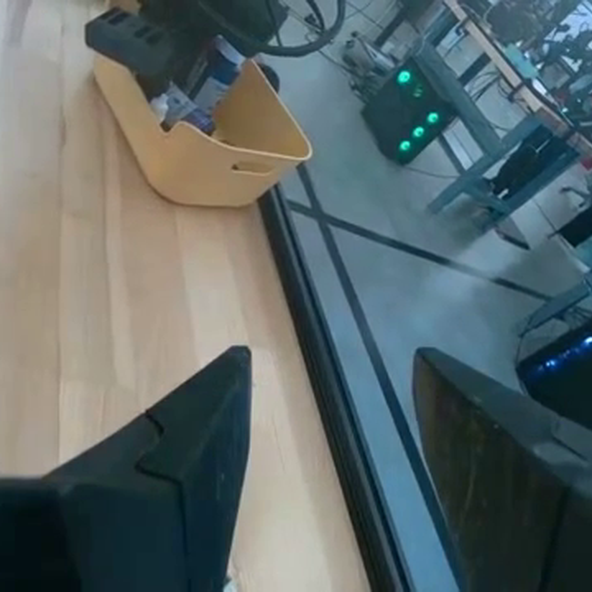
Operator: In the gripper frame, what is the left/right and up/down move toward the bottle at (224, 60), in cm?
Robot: 5.9 centimeters to the left, 8.3 centimeters up
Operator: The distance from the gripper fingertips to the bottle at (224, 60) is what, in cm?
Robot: About 43.7 centimeters
